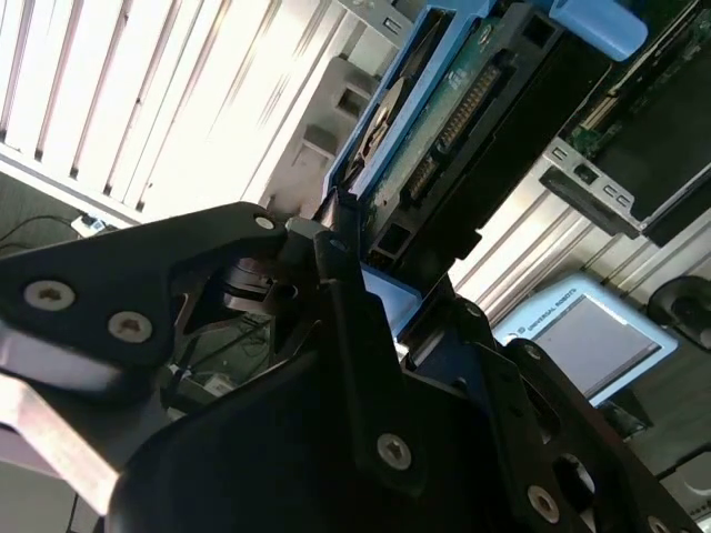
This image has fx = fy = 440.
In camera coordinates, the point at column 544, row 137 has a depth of 11.3 centimetres.
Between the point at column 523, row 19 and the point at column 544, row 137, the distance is 2.8 centimetres.
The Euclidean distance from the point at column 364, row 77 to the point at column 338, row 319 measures 40.9 centimetres.
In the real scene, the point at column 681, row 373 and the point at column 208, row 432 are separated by 223.2 centimetres, point to point.
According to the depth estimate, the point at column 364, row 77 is 44.2 centimetres from the camera.
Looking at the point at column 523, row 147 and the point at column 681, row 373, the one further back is the point at column 681, row 373.
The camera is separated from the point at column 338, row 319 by 8.6 centimetres.
